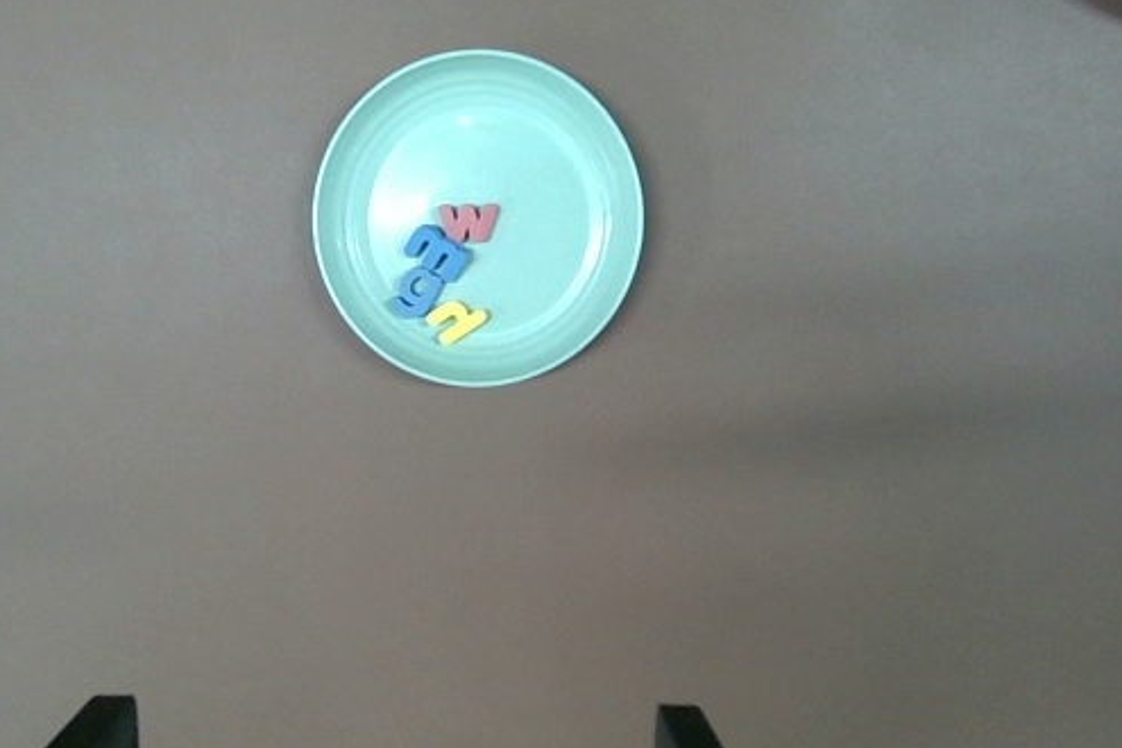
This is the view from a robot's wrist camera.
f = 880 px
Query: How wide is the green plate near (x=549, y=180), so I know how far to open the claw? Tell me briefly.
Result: Around 0.199 meters across.
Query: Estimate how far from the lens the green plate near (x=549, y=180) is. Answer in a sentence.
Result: The green plate near (x=549, y=180) sits about 0.539 meters away.
